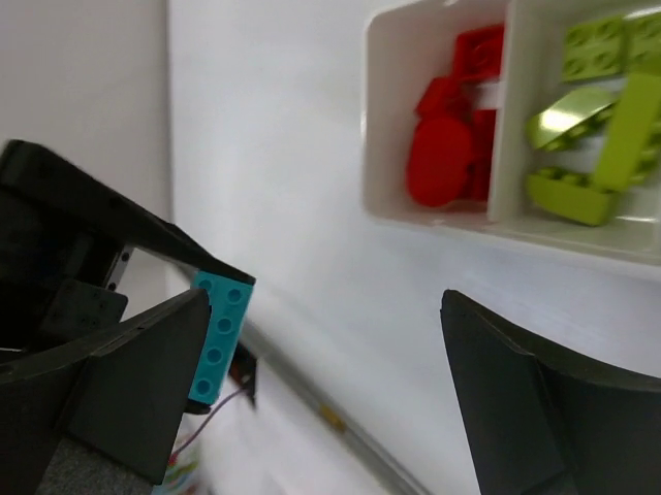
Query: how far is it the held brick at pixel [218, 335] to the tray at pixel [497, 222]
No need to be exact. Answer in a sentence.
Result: In the real scene, the held brick at pixel [218, 335] and the tray at pixel [497, 222] are separated by 180 mm, point to point.
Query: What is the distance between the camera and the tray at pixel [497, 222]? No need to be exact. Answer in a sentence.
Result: As far as I can tell, the tray at pixel [497, 222] is 255 mm from the camera.
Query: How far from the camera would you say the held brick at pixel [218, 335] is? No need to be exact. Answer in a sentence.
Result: The camera sees the held brick at pixel [218, 335] at a depth of 211 mm.
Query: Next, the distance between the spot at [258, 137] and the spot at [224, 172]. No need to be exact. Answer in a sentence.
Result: The estimated distance from the spot at [224, 172] to the spot at [258, 137] is 124 mm.
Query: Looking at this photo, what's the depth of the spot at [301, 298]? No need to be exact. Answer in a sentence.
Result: The z-distance from the camera to the spot at [301, 298] is 551 mm.
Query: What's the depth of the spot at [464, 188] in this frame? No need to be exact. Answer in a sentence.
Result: Seen from the camera, the spot at [464, 188] lies at a depth of 289 mm.
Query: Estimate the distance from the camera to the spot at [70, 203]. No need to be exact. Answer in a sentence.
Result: Measured from the camera, the spot at [70, 203] is 187 mm away.
